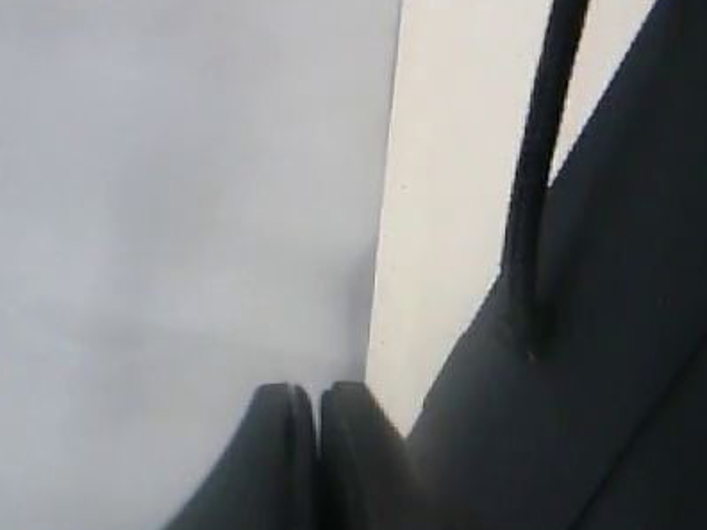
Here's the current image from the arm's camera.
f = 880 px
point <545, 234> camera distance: 7.2in
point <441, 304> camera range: 13.3in
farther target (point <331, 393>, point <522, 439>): Point <522, 439>
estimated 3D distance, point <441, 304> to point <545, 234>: 6.1in
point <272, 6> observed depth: 16.2in
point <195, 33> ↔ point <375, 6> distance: 3.8in
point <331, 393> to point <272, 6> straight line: 13.1in
